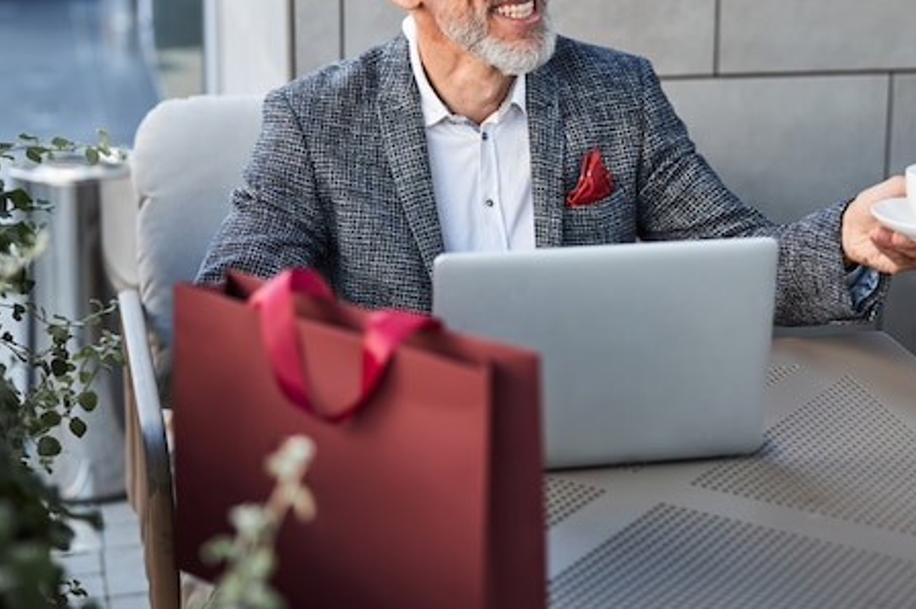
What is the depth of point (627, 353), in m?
2.020
